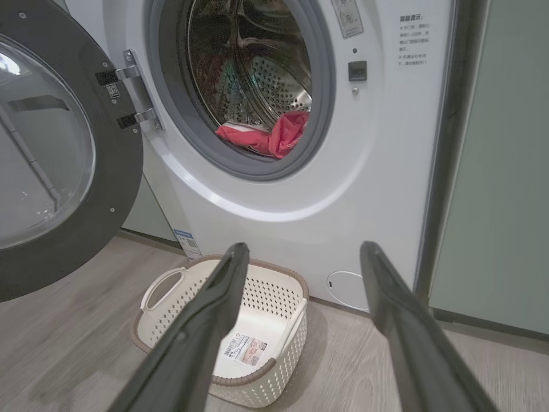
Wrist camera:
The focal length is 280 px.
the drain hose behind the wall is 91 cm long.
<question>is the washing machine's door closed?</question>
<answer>no, the door is wide open.</answer>
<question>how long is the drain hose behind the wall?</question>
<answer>the drain hose is 91 cm long.</answer>
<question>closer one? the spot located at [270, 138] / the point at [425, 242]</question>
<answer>point at [425, 242]</answer>
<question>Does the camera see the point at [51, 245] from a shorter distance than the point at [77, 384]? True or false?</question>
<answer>True.</answer>
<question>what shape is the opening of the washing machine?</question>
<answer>round</answer>
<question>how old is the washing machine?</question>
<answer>can't tell from the photo</answer>
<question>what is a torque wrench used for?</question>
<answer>it's used to tighten bolts to a specific torque.</answer>
